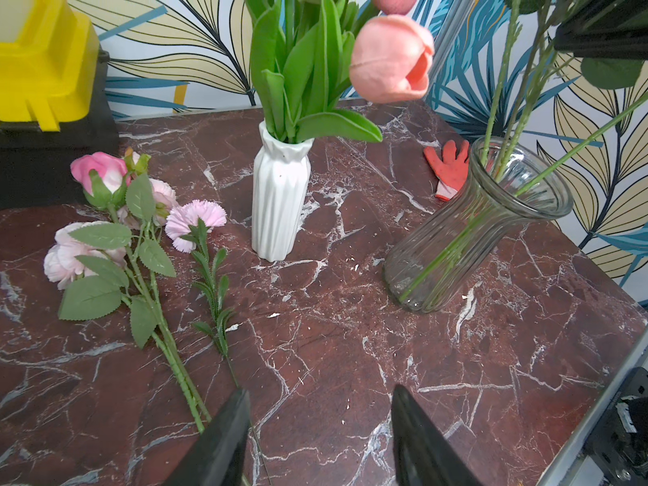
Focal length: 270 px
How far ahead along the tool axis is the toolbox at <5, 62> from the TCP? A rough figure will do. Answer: 21 centimeters.
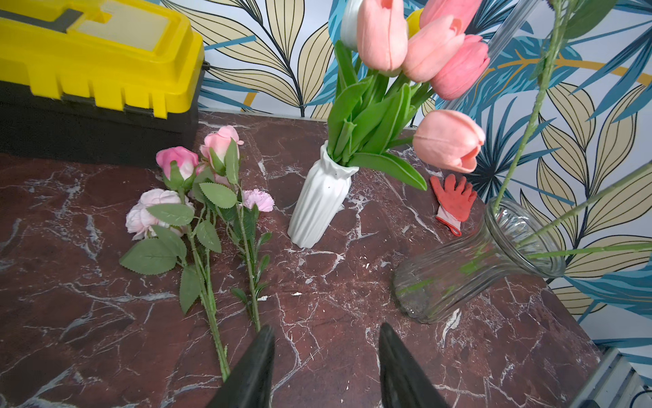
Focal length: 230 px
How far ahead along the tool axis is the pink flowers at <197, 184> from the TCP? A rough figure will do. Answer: 23 centimeters.
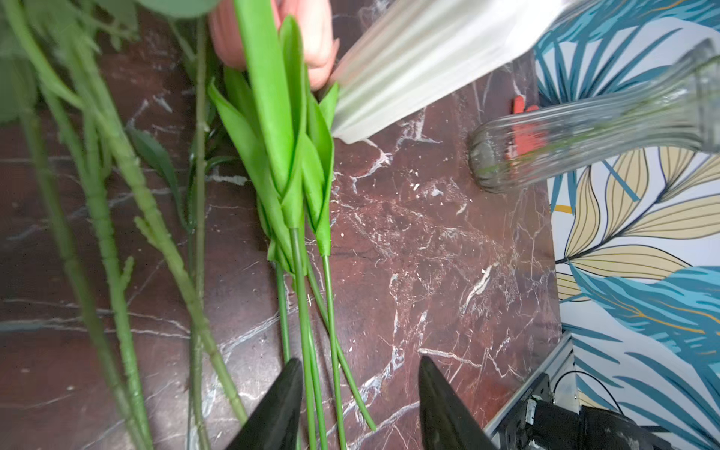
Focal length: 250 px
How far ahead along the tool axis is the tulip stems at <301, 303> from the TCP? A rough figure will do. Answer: 5 centimeters.
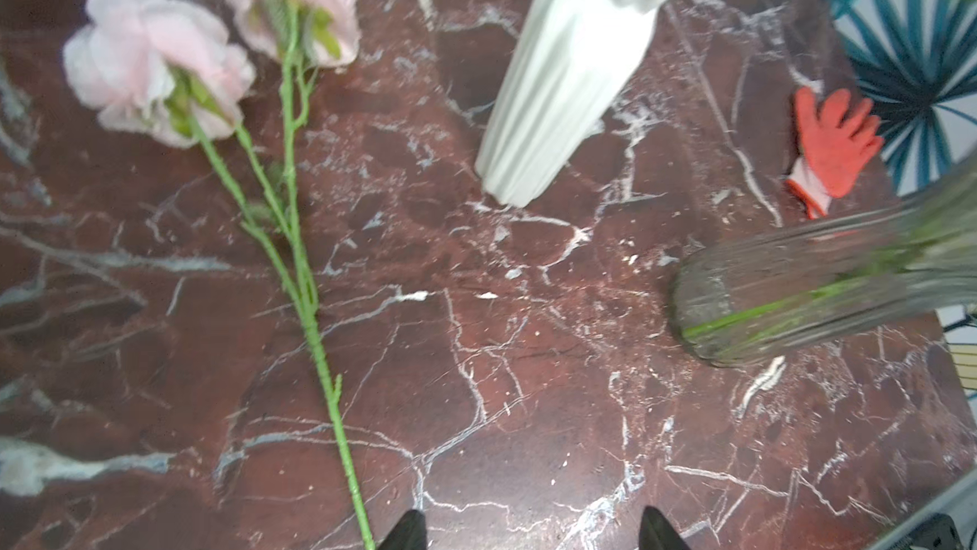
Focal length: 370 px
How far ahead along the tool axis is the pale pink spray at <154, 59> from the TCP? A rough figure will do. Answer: 16 centimeters.
